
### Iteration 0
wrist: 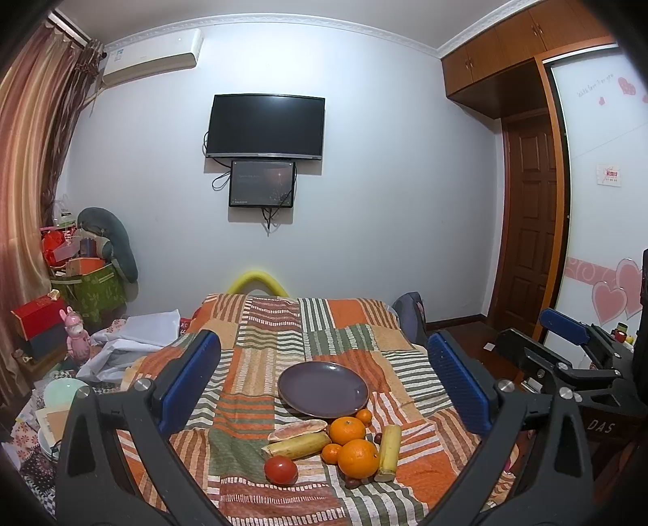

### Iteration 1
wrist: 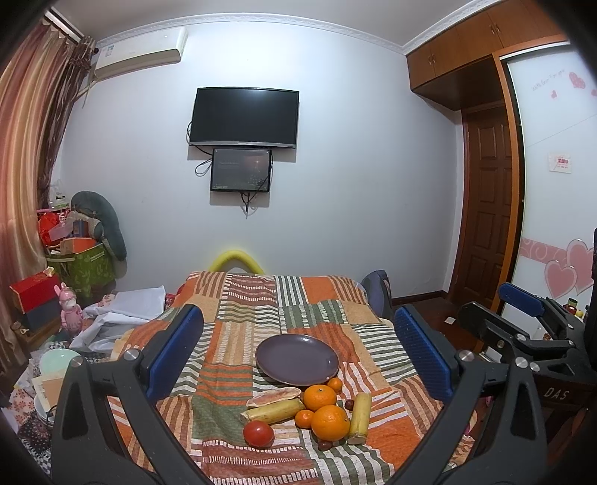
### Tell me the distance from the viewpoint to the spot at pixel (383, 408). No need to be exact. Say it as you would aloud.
one foot

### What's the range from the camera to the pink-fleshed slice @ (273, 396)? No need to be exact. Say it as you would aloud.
one foot

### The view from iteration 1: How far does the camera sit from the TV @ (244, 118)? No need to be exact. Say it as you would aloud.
four feet

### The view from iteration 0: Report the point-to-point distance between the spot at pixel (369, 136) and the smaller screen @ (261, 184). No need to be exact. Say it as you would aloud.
three feet

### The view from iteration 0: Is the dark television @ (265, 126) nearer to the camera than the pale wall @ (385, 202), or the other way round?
the dark television

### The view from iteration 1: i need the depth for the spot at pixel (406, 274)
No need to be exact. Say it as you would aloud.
six feet

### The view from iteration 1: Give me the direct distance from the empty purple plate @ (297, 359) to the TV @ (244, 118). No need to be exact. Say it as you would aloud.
five feet

